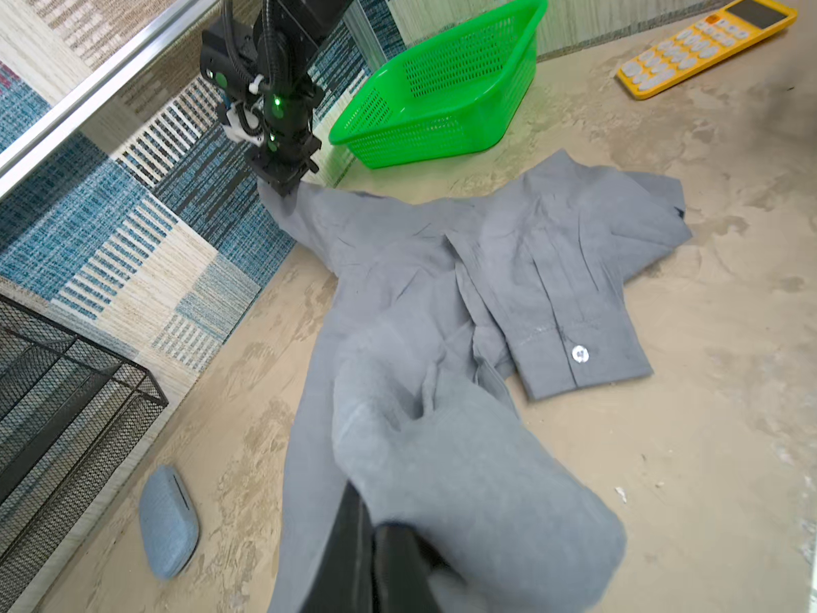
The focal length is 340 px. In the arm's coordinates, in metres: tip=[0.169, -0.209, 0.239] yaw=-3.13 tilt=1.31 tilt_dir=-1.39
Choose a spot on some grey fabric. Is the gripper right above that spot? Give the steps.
Grey fabric: pixel (472, 282)
Going straight down, the gripper lands at: (548, 594)
Offset right in the picture ~ 0.021 m, after correcting for the viewing angle (in raw pixels, the point is left of the landing spot)
Offset up in the picture ~ 0.220 m
Picture right, in the arm's axes = (cos(yaw), sin(yaw)) = (cos(-3.13), sin(-3.13)) = (-1.000, -0.012)
Picture up, in the arm's axes = (-sin(yaw), cos(yaw)) = (0.012, -1.000)
Move = offset right * picture right + offset up * picture up = 0.021 * (-1.000, -0.012) + 0.220 * (0.012, -1.000) = (-0.018, -0.220) m
Goal = tip + move = (0.169, -0.209) + (-0.018, -0.220) = (0.151, -0.429) m
Length of the move = sqrt((-0.018)**2 + (-0.220)**2) = 0.221 m
Lined up (within 0.02 m)? 0.221 >= 0.02, so no
